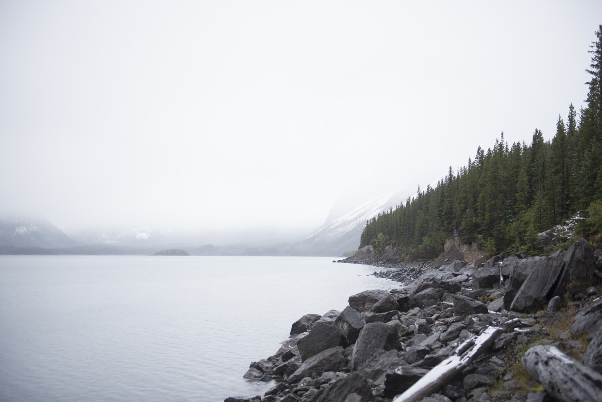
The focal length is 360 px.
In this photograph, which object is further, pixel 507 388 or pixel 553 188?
pixel 553 188

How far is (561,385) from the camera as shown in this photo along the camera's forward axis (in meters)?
8.13

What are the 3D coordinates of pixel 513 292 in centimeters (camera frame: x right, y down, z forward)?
(1026, 440, 1717)

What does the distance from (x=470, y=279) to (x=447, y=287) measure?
23.4 feet

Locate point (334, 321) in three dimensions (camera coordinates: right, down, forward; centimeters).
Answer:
(200, 725, 2144)

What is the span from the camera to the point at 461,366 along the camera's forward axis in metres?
11.3

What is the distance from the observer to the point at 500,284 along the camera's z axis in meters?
24.9

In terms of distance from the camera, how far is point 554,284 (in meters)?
15.1

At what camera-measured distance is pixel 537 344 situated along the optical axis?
11117mm

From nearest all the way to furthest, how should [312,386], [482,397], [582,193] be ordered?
[482,397] < [312,386] < [582,193]

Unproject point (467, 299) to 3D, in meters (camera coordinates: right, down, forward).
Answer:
(8.17, 4.85, 17.50)

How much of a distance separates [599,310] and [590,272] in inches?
161

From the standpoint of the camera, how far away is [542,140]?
76312mm

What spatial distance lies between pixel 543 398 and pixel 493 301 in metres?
12.2

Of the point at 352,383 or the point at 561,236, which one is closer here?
the point at 352,383

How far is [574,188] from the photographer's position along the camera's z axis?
141 feet

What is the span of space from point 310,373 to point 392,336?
4.13 m

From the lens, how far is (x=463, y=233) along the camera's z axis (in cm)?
7819

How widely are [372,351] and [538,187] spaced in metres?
55.5

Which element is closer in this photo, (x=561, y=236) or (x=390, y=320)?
(x=390, y=320)

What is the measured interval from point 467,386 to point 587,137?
52258 mm

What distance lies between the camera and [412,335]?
18.1 metres

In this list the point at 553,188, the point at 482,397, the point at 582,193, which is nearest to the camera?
the point at 482,397
